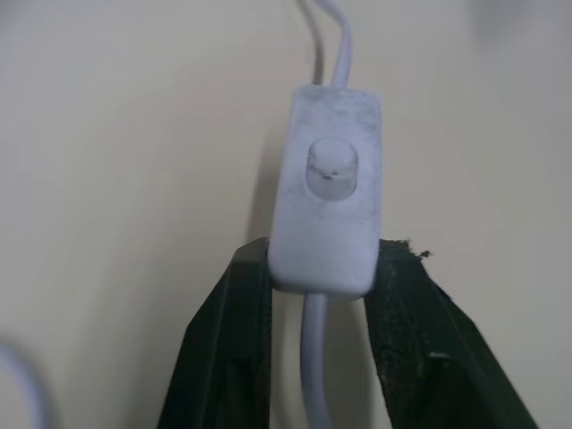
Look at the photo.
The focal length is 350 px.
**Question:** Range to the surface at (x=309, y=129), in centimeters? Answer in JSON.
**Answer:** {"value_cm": 8.8}

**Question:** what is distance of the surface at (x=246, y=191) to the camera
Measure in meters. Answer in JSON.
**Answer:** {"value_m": 0.134}

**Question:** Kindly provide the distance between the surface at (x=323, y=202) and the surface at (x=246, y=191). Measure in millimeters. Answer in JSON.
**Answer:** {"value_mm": 60}

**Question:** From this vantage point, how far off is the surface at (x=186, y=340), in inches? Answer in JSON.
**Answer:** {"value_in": 2.5}

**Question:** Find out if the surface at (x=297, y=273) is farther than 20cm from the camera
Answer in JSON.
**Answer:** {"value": false}

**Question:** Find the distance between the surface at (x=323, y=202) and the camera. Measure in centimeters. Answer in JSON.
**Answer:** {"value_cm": 7.9}

